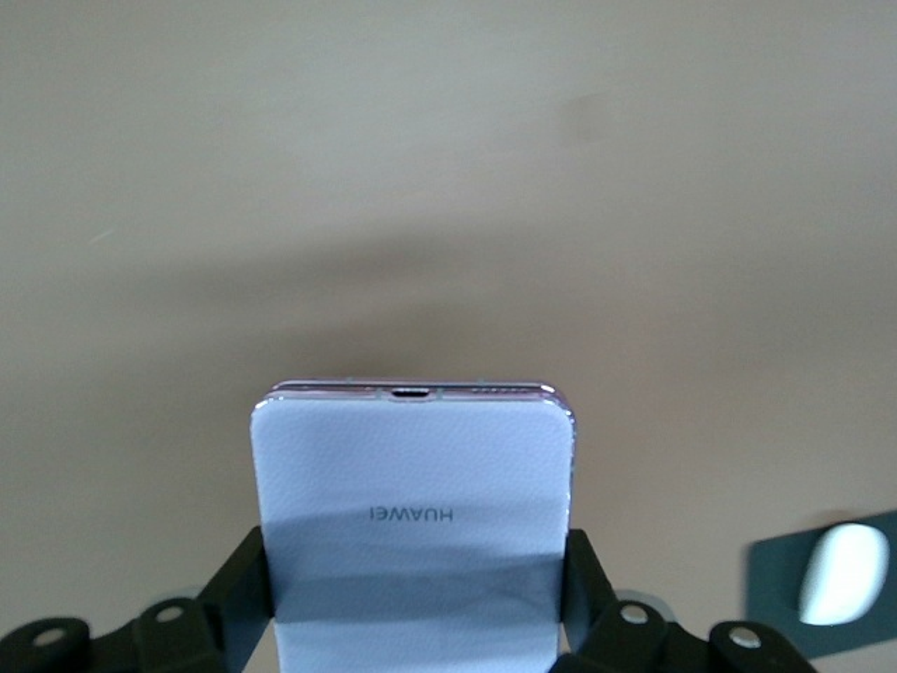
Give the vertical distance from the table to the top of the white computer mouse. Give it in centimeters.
Around 2.1 cm
